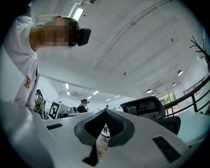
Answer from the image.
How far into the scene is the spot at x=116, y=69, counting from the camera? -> 352 centimetres
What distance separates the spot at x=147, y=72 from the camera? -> 345 centimetres
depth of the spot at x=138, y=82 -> 449 centimetres
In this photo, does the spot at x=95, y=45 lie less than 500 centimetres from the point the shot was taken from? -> yes
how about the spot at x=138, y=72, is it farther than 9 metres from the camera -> no
